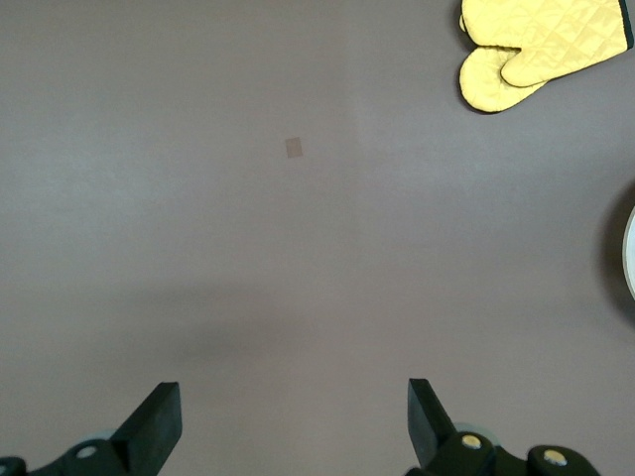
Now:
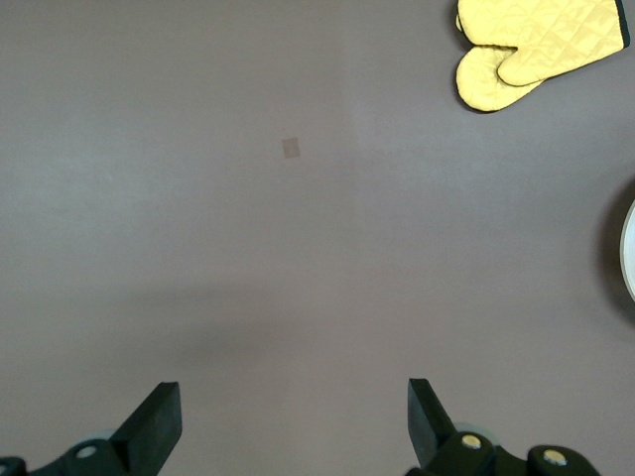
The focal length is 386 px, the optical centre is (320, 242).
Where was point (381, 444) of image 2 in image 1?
[382, 444]
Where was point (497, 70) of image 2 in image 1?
[501, 71]
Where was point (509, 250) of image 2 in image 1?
[511, 251]
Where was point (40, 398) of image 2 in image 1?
[41, 396]
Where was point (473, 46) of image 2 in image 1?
[477, 46]
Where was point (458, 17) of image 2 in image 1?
[462, 17]
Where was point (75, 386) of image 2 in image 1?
[77, 384]
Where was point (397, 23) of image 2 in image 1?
[400, 23]
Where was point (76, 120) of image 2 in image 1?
[79, 118]
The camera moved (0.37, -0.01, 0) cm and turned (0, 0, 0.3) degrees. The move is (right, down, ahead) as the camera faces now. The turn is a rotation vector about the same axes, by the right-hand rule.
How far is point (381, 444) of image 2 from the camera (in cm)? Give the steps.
Same point in image 1: (382, 444)
Lens distortion: small
Without the rotation = (382, 444) rotated by (0, 0, -0.3) degrees = (383, 444)
Parallax in x = 383 - 381 = 2 px, too small to triangulate
Estimated depth: about 63.6 cm
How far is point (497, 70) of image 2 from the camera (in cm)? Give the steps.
Same point in image 1: (501, 71)
Lens distortion: small
Without the rotation = (501, 71) rotated by (0, 0, -0.3) degrees = (500, 70)
Parallax in x = 500 - 497 = 3 px, too small to triangulate
Estimated depth: about 56.2 cm
